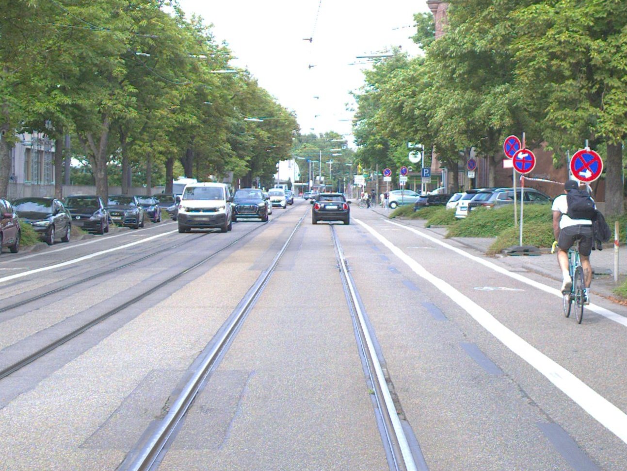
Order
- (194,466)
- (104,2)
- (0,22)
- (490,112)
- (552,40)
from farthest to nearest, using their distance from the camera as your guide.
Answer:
(490,112) → (104,2) → (552,40) → (0,22) → (194,466)

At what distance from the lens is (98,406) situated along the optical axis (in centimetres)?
1155

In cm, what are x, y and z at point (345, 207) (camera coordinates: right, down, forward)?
(145, -124, 7457)

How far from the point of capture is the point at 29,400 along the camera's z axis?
11.9 metres

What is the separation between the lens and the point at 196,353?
607 inches

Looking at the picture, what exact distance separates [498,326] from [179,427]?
9.18 m

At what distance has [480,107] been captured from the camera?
69.6 m

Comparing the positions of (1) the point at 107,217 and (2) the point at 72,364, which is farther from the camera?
(1) the point at 107,217

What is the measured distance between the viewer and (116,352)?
15396 millimetres

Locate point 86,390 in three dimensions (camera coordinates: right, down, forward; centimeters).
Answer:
(-171, 115, 1248)

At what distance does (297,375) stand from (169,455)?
4016 mm

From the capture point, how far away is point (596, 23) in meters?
41.3

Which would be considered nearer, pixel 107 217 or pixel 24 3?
pixel 24 3

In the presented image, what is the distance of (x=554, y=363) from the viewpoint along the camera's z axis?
49.2 feet

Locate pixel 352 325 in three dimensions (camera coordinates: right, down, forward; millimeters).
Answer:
(439, 1002, 18672)

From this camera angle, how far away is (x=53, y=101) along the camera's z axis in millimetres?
54177

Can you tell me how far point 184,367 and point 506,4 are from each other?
34369 millimetres

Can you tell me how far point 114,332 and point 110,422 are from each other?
22.5ft

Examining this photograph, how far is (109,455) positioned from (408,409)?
2.92 meters

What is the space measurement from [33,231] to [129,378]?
3164 cm

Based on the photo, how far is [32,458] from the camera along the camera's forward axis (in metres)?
9.33

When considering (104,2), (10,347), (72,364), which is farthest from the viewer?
(104,2)

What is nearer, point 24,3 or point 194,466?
point 194,466
